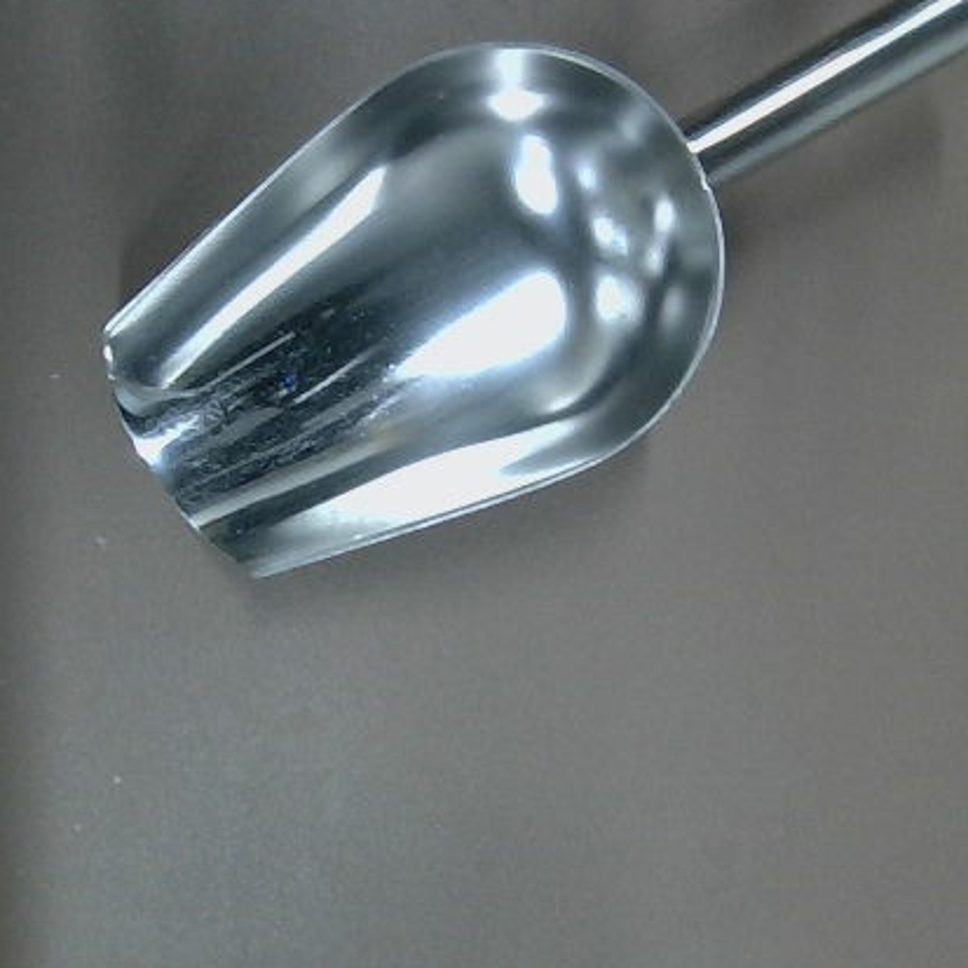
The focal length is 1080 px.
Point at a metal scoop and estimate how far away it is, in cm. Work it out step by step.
Location: (460, 301)
Edges: (494, 45), (710, 333)
Size in the image = √((710 - 494)² + (333 - 45)²) = 360 px
Actual size ≈ 7.9 cm
Depth = focal length · actual size / size in the image = 1080 · 7.9 / 360 = 23.7 cm
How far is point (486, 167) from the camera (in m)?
0.250
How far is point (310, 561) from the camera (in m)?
0.265
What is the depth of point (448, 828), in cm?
29.5
